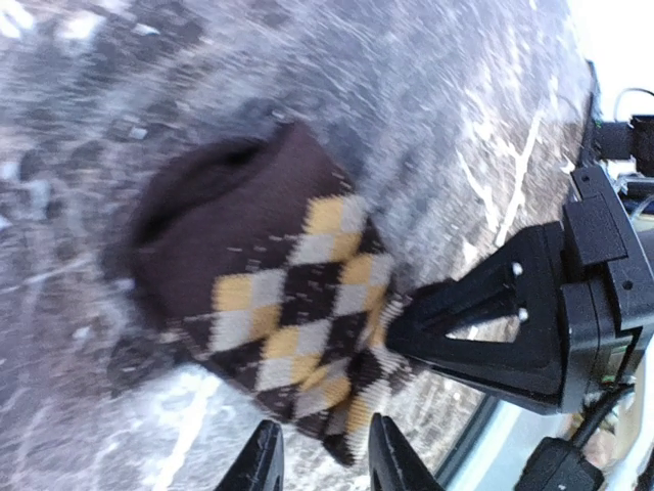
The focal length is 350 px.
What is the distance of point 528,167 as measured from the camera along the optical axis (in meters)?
0.257

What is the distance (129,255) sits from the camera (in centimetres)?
9.8

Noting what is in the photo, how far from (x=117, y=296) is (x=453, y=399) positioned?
0.737 feet

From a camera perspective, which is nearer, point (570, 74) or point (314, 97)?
point (314, 97)

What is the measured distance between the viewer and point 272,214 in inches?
4.38

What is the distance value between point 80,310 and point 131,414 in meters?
0.041

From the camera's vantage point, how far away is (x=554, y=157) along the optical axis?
300mm

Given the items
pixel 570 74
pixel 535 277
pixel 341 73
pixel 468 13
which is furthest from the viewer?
pixel 570 74

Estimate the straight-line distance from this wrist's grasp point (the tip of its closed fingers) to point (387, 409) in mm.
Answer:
104

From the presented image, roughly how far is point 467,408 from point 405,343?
6.21 inches

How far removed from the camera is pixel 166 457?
109 mm

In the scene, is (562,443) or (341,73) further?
(341,73)

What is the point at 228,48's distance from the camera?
4.20 inches

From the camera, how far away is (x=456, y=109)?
18.5cm

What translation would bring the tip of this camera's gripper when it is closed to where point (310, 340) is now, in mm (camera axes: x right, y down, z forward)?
(-5, -17, 39)

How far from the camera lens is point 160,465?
0.108 meters

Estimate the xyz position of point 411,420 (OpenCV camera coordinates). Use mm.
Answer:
(58, 108, 196)

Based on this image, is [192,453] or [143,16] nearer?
[143,16]

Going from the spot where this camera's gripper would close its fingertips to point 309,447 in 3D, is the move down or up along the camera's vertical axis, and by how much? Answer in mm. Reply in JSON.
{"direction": "down", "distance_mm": 44}

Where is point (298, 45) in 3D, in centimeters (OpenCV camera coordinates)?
(-0.8, -7.9, 12.2)

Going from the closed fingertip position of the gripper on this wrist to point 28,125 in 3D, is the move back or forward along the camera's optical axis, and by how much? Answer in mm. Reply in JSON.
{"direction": "back", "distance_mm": 17}

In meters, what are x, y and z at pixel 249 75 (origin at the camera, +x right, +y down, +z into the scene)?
(-0.024, -0.061, 0.113)

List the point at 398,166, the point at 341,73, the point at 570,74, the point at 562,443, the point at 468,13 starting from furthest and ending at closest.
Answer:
the point at 570,74 → the point at 468,13 → the point at 398,166 → the point at 341,73 → the point at 562,443

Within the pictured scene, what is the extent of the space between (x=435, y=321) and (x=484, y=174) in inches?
4.71

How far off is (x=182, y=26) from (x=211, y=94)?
0.027 metres

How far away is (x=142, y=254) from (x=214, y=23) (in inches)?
3.23

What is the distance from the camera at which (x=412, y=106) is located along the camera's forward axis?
16.2 cm
